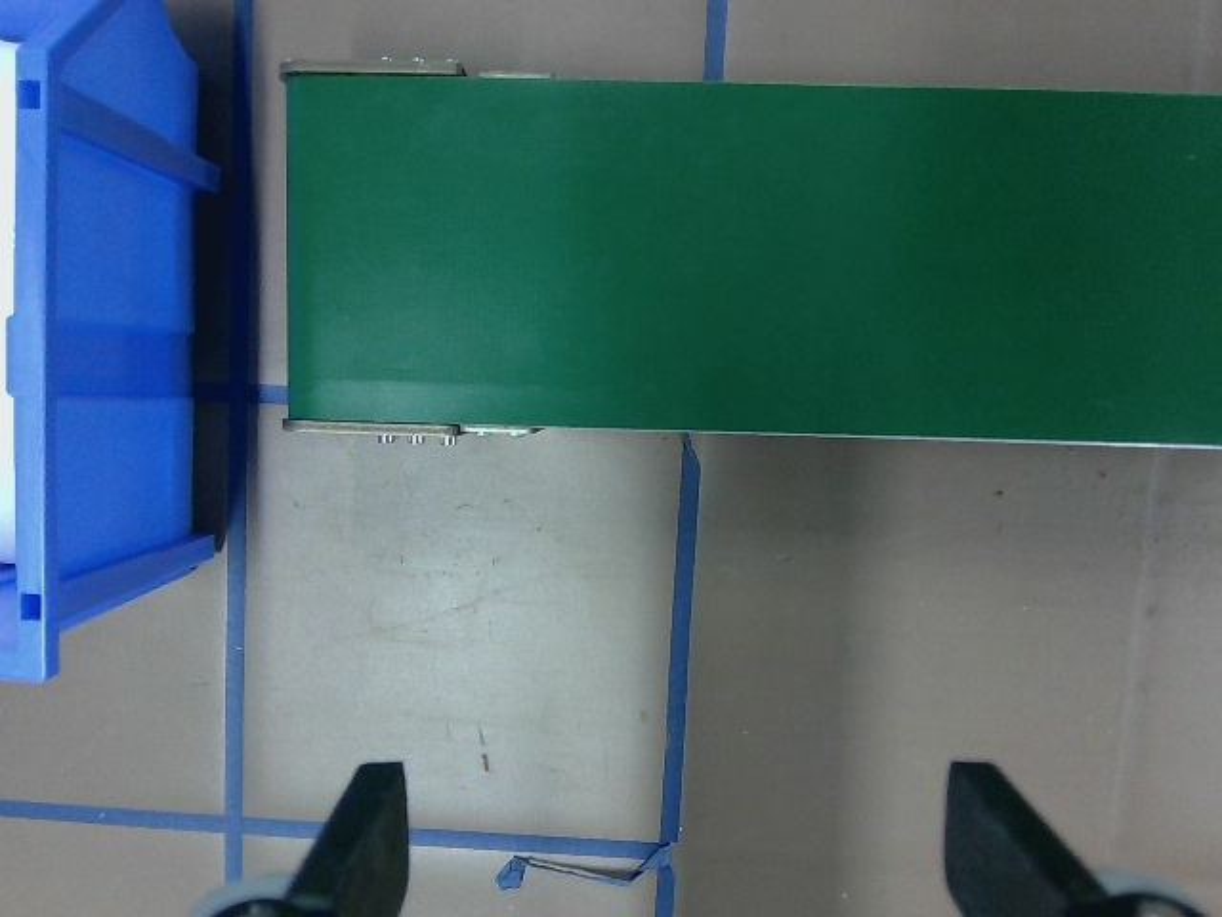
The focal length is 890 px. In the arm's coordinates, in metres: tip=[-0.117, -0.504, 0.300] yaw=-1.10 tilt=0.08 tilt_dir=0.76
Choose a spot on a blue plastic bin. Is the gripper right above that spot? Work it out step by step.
Blue plastic bin: pixel (111, 170)
Going straight down, the gripper lands at: (657, 546)
Error right in the image ≈ -0.229 m
Error up in the image ≈ 0.175 m
Image right, in the arm's axes = (cos(yaw), sin(yaw)) = (cos(-1.10), sin(-1.10)) = (0.454, -0.891)
Image up, in the arm's axes = (-sin(yaw), cos(yaw)) = (0.891, 0.454)
Move = error right · image right + error up · image up = -0.229 · (0.454, -0.891) + 0.175 · (0.891, 0.454) = (0.052, 0.283) m
Target = tip + move = (-0.117, -0.504) + (0.052, 0.283) = (-0.065, -0.221) m
Distance to move = √(0.052² + 0.283²) = 0.288 m
Lined up (within 0.02 m)? 0.288 ≥ 0.02, so no
